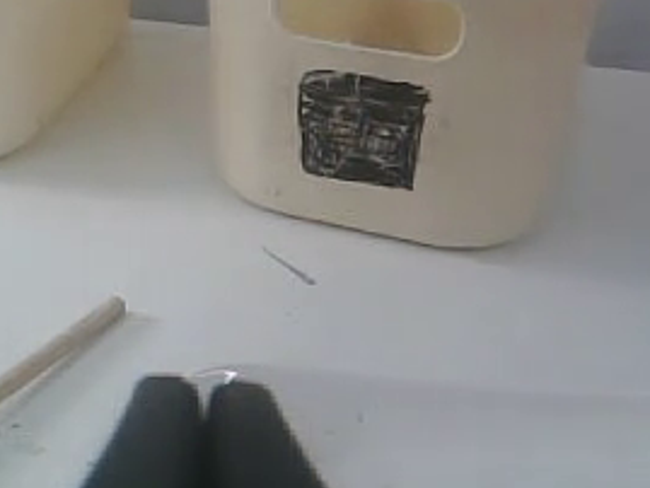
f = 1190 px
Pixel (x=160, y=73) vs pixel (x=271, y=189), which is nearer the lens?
pixel (x=271, y=189)
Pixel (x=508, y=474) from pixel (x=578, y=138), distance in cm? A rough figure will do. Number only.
26
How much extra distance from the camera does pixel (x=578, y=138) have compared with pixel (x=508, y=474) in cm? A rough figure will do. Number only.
22
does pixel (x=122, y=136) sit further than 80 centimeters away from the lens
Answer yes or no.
no
